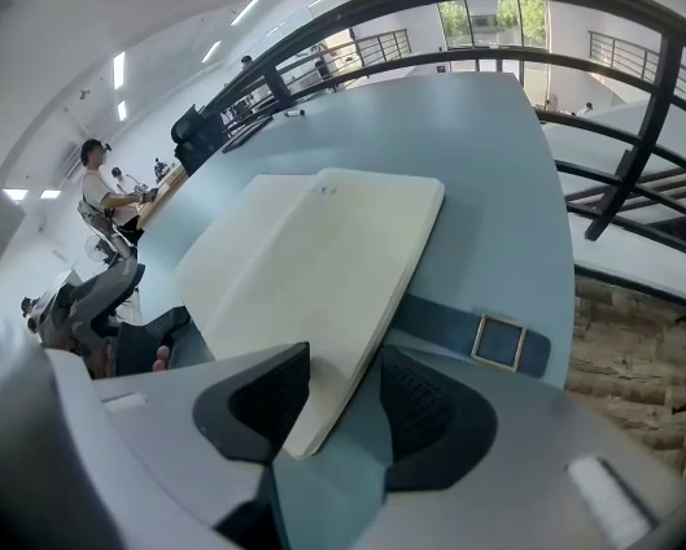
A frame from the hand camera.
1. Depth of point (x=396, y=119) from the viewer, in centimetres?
It's about 23.8 cm away.
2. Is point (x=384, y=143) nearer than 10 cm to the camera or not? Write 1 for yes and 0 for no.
0
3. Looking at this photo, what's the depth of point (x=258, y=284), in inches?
It's roughly 6.2 in from the lens.
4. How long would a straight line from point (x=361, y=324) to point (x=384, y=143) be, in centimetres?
Looks like 22.7 cm.
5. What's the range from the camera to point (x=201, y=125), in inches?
Its depth is about 36.5 in.
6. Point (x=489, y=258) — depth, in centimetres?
Close to 10.7 cm.
